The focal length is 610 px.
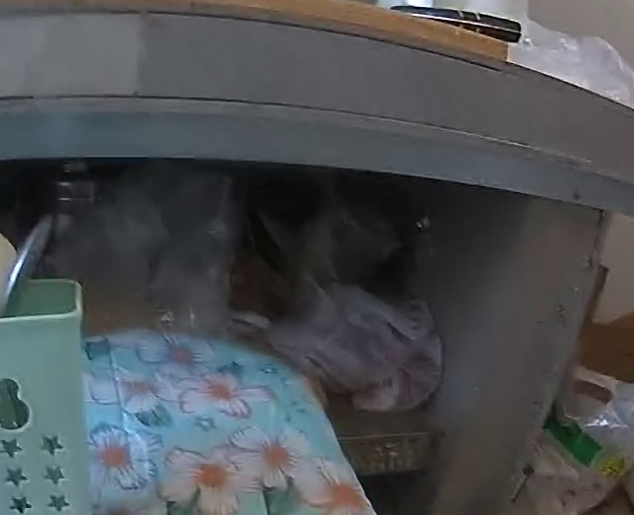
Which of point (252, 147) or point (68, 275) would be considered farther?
point (68, 275)

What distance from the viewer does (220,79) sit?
0.390 metres

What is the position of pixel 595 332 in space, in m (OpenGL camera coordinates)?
(0.475, -0.098, -0.945)

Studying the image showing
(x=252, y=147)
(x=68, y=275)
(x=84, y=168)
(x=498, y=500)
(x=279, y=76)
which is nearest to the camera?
(x=279, y=76)

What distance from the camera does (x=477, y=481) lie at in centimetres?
71.4

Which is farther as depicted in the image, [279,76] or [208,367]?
[208,367]

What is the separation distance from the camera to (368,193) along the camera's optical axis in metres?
0.779

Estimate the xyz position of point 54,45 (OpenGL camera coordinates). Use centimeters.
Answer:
(-15.5, 14.2, -34.4)

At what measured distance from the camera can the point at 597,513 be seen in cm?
119.7

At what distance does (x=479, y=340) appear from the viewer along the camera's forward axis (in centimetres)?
65.3

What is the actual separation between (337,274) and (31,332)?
543 millimetres

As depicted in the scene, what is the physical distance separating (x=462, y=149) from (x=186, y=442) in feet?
1.101

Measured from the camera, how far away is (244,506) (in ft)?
1.100

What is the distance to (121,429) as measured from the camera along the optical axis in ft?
1.235

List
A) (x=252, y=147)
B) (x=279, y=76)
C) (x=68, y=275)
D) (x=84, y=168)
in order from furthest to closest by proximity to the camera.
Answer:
(x=84, y=168) → (x=68, y=275) → (x=252, y=147) → (x=279, y=76)

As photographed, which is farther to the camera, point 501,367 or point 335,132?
point 501,367

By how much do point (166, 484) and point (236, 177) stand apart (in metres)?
0.422

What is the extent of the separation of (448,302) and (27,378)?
1.804ft

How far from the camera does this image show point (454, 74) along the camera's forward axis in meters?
0.450

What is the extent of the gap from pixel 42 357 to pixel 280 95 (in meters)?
0.254

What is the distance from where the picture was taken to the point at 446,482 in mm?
695

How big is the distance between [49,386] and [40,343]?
0.021m

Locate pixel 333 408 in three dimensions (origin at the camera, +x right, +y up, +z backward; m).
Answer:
(0.021, -0.171, -0.687)
